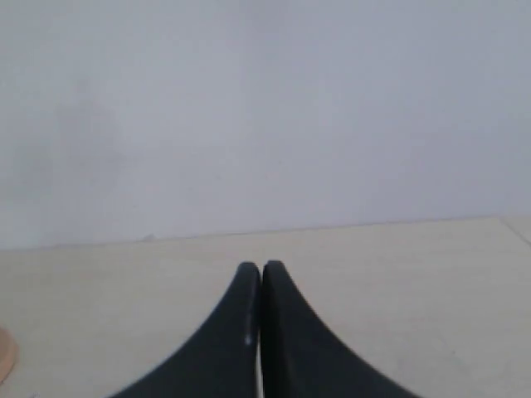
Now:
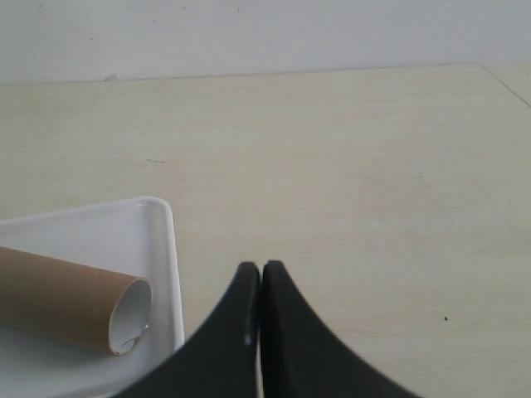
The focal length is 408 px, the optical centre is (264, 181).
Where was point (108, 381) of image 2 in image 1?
out of view
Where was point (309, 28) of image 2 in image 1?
[334, 190]
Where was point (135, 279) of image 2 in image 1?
out of view
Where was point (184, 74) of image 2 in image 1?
[220, 232]
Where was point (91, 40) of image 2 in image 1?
[138, 207]
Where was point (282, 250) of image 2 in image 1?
out of view
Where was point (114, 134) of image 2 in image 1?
[155, 302]
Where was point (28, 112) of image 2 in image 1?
[76, 277]
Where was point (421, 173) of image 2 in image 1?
[460, 351]
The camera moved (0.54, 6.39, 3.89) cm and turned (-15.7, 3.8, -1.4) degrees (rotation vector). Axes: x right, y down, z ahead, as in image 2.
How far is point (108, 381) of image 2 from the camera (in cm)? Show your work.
Same point in image 1: out of view, so can't triangulate
Estimated depth ≈ 26.7 cm
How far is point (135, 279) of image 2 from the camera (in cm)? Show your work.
Same point in image 1: out of view, so can't triangulate
Estimated depth ≈ 27.6 cm
